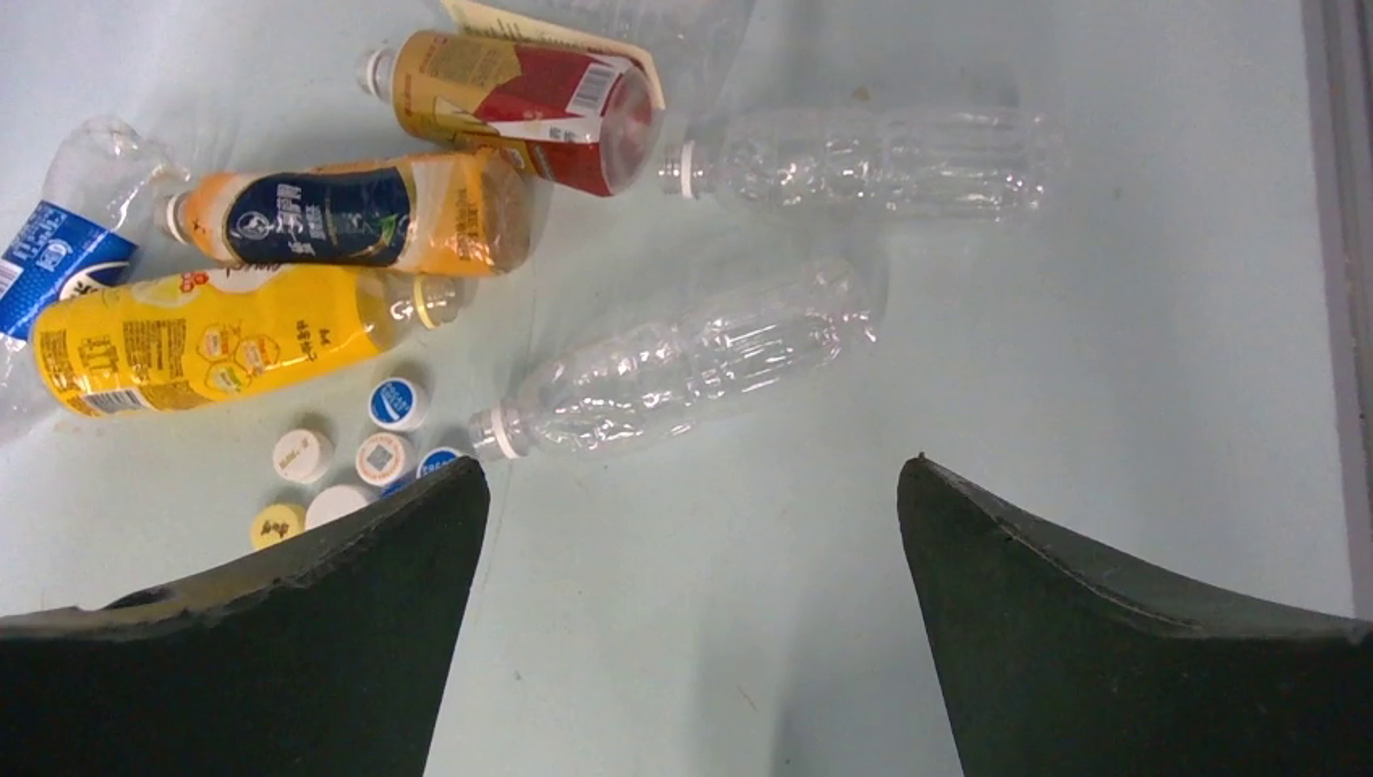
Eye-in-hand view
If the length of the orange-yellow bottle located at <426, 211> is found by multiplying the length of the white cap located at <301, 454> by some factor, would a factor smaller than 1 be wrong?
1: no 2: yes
2
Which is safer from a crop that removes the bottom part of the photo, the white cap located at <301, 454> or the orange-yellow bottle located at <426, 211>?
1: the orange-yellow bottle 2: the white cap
1
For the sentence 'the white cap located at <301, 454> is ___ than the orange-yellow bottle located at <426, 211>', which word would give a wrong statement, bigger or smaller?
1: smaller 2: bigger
2
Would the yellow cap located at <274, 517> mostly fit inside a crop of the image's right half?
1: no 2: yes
1
